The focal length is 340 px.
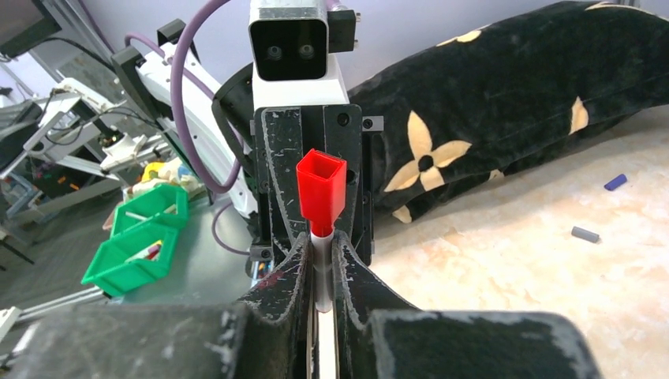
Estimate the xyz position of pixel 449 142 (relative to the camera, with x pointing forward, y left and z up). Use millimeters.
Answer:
(524, -176, 76)

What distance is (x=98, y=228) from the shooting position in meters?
2.86

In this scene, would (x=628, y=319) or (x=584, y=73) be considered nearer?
(x=628, y=319)

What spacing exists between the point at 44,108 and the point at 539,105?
812 millimetres

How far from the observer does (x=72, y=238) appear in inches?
115.15

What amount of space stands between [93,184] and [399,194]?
126.17 inches

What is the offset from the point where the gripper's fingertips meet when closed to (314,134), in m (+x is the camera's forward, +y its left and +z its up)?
(0.044, 0.007, 0.053)

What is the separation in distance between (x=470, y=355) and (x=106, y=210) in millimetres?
3670

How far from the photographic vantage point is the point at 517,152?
0.52 meters

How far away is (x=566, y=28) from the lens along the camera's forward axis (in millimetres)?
509

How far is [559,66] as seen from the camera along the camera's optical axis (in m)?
0.50

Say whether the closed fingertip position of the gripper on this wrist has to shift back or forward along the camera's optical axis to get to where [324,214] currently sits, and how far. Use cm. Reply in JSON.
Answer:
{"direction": "back", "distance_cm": 3.1}

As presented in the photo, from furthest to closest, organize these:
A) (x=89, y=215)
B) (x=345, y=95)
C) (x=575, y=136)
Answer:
(x=89, y=215), (x=575, y=136), (x=345, y=95)

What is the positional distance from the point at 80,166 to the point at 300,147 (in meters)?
3.00

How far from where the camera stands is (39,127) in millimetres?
551

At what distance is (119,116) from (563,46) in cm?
86.5

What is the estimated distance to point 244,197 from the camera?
0.55m

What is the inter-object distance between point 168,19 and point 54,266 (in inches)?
114.82

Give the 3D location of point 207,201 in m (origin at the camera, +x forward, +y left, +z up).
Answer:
(0.927, 0.347, -0.027)

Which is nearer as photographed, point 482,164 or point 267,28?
point 267,28

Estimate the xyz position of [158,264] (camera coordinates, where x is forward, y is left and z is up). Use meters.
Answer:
(0.741, 0.384, -0.159)

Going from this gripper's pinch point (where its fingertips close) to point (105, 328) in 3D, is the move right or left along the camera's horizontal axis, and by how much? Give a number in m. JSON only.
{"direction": "left", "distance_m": 0.019}

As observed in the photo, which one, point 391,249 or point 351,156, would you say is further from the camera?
point 391,249

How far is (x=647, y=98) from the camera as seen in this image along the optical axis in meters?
0.48

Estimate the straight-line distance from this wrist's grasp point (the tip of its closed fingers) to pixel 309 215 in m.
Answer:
0.03

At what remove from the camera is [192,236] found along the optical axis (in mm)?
839

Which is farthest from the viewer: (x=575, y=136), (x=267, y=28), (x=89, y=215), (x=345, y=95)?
(x=89, y=215)
